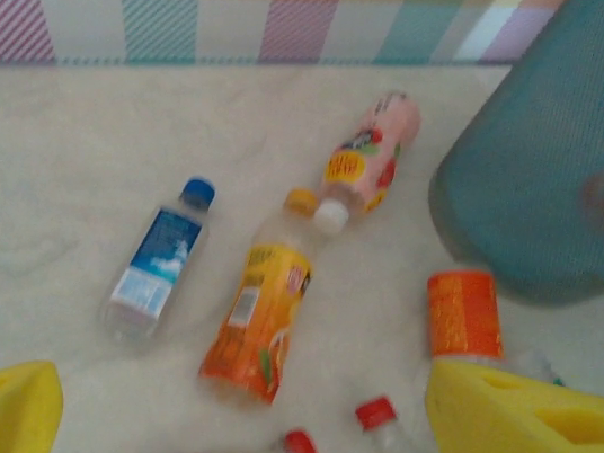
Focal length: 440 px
Input: If a crop mistakenly cut the blue-labelled bottle at (142, 294) out of the photo, which half was kept, left or right?
Output: Right.
Input: Would nudging the camera rightward bring the blue cap at (197, 193) closer to the middle of the view?
Output: No.
Input: If the photo were flipped horizontally, which side would the blue-labelled bottle at (142, 294) be on, right or left?
Output: Right.
